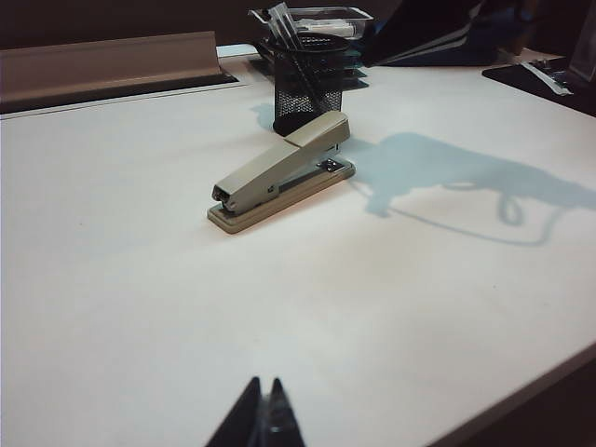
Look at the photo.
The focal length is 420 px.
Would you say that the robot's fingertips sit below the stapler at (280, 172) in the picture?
Yes.
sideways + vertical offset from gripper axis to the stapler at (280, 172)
Left: 1.5 centimeters and down: 5.9 centimeters.
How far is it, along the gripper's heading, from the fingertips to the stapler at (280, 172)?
About 27.8 centimeters.
